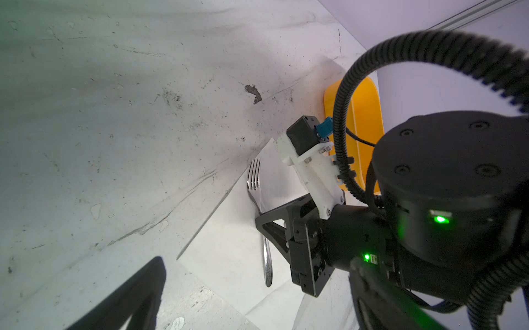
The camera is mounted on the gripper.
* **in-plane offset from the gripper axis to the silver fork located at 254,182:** left by 0.2 in, down by 2.1 in
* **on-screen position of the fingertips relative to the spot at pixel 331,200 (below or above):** below
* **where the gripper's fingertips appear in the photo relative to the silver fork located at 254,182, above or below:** below
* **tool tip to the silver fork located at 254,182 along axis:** 6.4 in
